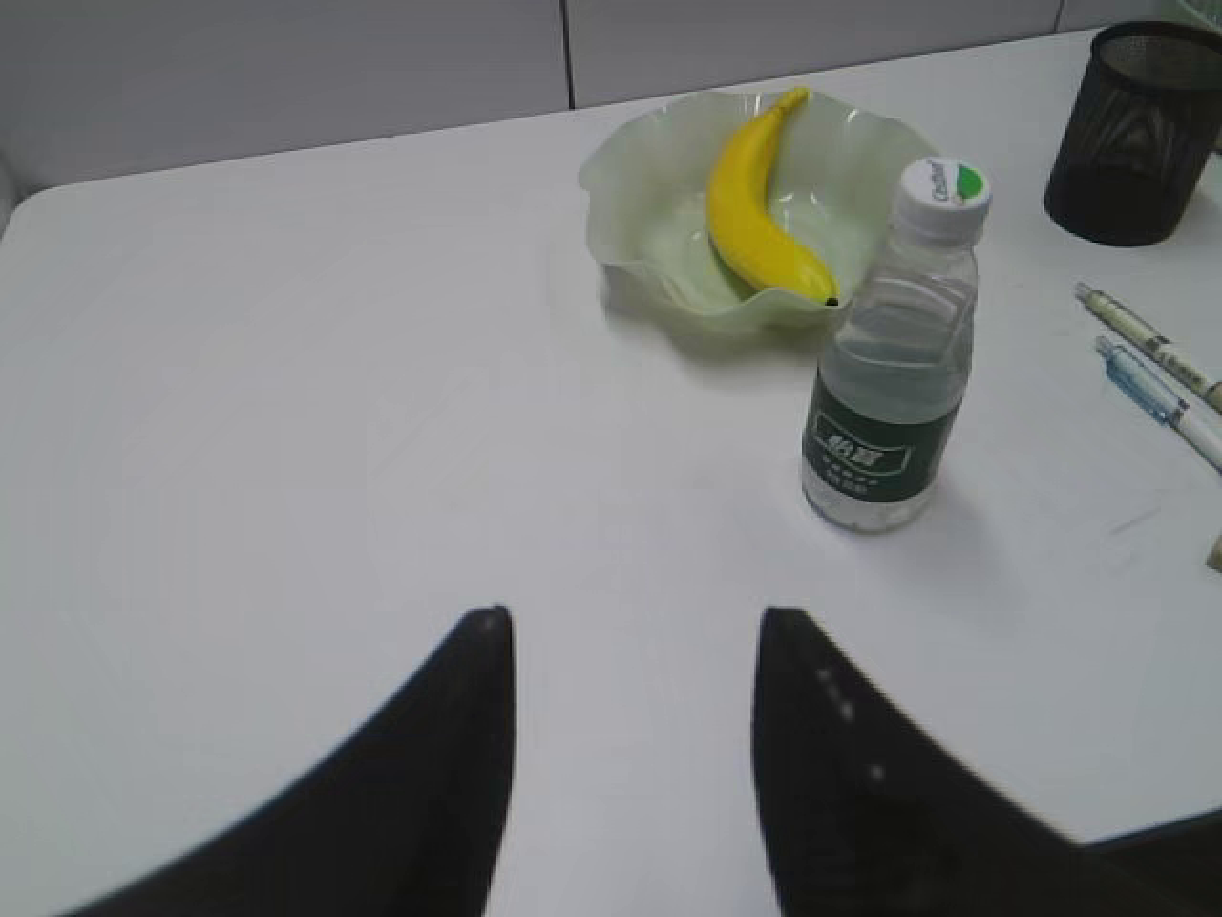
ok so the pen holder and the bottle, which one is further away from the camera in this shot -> the pen holder
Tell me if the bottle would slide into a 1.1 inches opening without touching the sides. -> no
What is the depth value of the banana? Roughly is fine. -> about 22 inches
